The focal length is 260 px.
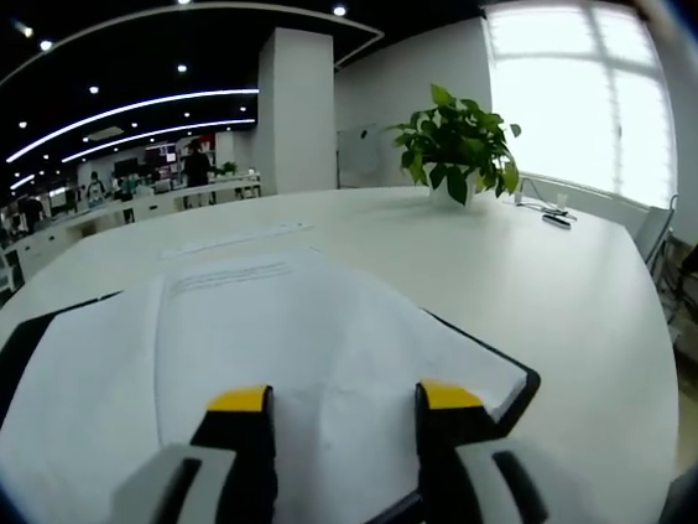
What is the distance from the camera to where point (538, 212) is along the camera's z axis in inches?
31.07

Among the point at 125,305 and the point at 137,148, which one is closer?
the point at 125,305

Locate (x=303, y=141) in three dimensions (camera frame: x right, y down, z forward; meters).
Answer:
(-0.484, -1.305, 2.588)

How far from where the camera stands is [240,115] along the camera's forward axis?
214.39 inches

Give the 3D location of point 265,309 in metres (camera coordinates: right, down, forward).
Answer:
(-0.063, 0.036, 0.189)

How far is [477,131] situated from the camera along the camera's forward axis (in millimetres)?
571

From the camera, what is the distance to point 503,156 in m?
0.588

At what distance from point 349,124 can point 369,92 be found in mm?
598

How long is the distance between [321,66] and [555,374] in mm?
3237

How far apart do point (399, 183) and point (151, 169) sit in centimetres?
428.9

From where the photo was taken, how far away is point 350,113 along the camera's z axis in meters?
3.394

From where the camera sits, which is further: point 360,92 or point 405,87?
point 360,92

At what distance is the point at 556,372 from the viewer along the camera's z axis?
0.122 meters

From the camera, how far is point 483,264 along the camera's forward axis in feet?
0.984

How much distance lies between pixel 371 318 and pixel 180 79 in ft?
17.234

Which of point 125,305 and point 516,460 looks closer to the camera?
point 516,460

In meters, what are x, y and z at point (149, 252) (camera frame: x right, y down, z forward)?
(-0.364, -0.021, 0.373)

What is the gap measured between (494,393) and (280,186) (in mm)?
2752

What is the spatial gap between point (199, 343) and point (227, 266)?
14.0 cm

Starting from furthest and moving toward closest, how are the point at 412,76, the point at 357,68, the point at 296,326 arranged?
the point at 357,68, the point at 412,76, the point at 296,326

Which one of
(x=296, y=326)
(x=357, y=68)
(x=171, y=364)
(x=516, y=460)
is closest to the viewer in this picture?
(x=516, y=460)

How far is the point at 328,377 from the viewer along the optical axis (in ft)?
0.408

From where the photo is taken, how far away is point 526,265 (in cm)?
29.6
